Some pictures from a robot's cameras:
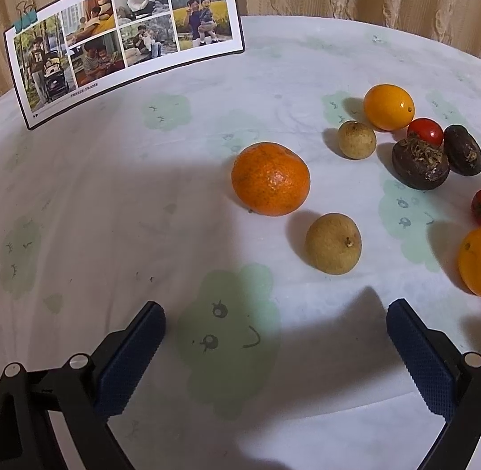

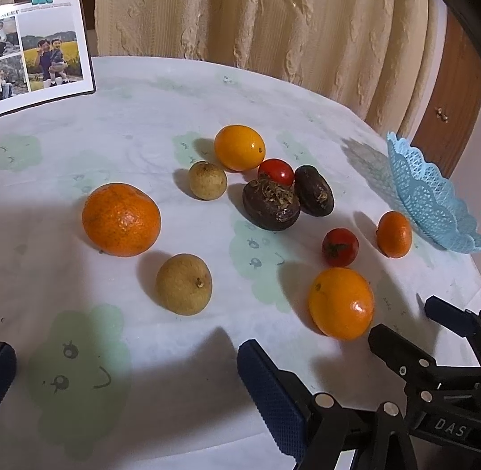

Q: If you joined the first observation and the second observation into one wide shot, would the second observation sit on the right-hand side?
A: Yes
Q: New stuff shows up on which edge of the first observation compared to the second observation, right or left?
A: Left
